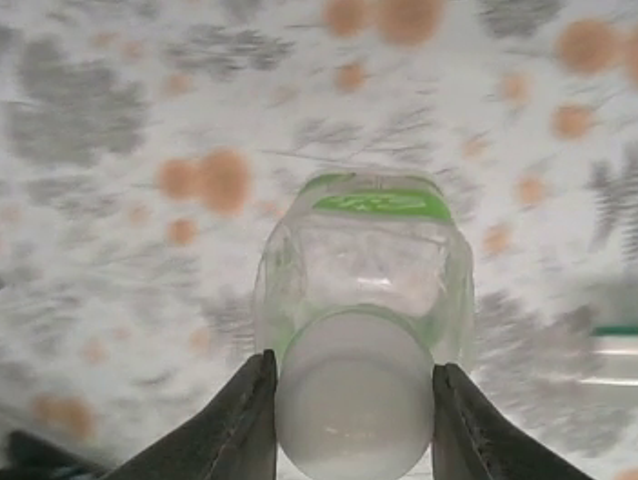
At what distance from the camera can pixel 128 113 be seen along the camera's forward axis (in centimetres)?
54.5

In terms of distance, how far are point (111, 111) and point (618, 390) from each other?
40.6 centimetres

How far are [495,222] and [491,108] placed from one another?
0.214 feet

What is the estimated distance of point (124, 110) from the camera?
0.55 metres

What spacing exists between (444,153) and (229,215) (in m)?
0.17

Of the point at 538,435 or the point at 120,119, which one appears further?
the point at 120,119

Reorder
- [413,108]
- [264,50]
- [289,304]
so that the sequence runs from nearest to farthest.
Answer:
[289,304], [413,108], [264,50]

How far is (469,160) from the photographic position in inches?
16.36

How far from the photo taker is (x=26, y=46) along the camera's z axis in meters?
0.59

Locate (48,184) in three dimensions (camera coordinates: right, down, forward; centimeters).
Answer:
(-21.9, -4.4, 60.0)

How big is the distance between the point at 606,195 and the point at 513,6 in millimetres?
115

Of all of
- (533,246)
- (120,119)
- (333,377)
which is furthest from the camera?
(120,119)

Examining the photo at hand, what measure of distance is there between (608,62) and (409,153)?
4.83 inches

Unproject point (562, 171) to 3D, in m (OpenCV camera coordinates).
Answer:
(0.135, -0.038, 0.389)

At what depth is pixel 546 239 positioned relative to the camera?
398mm

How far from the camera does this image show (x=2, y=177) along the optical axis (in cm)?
62.7

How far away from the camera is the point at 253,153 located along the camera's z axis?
49.2cm

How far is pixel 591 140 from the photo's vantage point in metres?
0.38

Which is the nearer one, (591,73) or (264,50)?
(591,73)

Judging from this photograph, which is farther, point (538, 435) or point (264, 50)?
point (264, 50)

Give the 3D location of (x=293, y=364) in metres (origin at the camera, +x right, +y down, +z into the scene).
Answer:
(-0.005, 0.026, 0.149)

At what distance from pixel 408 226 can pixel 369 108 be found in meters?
0.27

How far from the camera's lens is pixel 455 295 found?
188 millimetres
